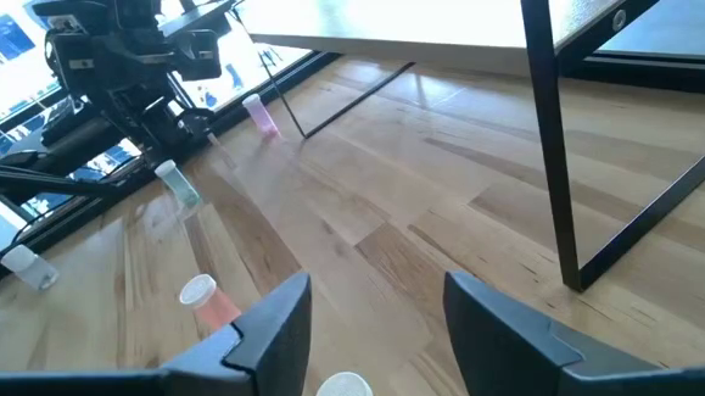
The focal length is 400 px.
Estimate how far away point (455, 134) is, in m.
0.396
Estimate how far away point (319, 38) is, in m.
0.298
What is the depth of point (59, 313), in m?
0.467
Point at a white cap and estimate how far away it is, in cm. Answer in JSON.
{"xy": [345, 395], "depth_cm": 17.2}
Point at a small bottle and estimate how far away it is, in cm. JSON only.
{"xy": [31, 268], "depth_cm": 51.6}
